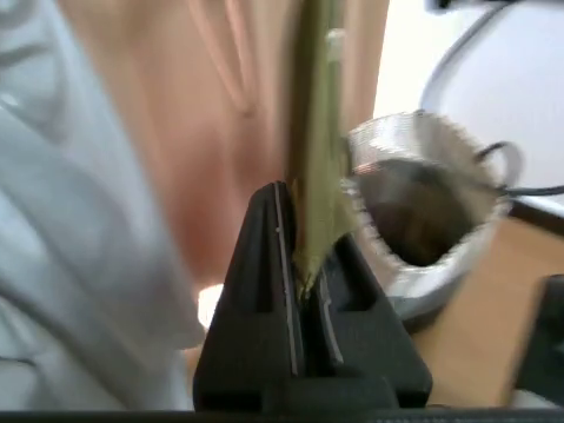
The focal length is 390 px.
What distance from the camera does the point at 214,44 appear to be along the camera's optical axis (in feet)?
2.213

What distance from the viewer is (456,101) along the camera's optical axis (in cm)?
128.1

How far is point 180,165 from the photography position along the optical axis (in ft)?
2.403

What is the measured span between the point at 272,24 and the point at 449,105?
0.789m

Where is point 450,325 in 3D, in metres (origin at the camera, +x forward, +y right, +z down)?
(1.094, 0.473, 0.322)

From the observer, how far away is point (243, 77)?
0.755 m

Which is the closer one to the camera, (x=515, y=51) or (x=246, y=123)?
(x=246, y=123)

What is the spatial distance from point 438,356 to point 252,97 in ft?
2.697

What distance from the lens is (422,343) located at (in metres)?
1.052

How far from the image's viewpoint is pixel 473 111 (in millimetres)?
1278

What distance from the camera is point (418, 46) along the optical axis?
1172mm

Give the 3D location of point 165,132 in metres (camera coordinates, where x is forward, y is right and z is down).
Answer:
(0.675, -0.210, -0.143)

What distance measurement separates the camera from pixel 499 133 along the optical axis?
1280 millimetres

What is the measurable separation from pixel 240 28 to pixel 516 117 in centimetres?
97.8

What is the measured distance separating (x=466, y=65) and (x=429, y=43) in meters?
0.144

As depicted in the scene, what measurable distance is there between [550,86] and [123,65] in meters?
1.188

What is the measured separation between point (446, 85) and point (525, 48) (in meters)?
0.222

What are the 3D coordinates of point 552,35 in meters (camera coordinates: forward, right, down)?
(1.057, 0.727, -0.472)

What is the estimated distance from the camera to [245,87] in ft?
2.540
